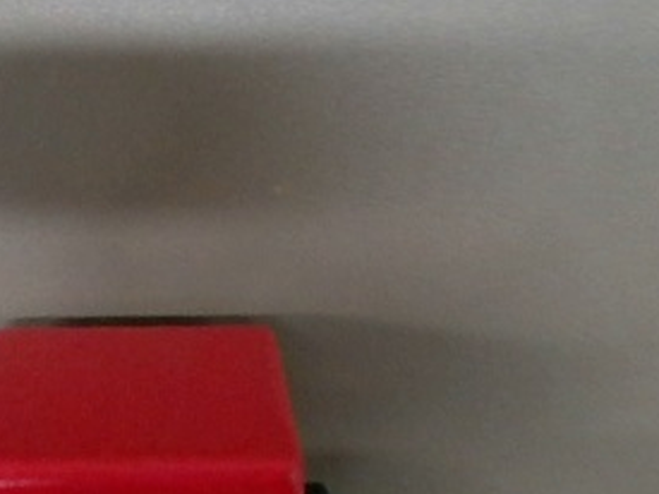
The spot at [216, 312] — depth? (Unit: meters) ~0.162 meters
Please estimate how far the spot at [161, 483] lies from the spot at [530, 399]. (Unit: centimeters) ~8.8 centimeters
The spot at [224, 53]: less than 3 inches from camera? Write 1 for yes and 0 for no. 0
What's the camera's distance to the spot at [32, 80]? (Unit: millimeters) ~146 millimeters
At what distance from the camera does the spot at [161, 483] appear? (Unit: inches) ~4.2 inches
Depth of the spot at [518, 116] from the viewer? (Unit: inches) ~6.3 inches
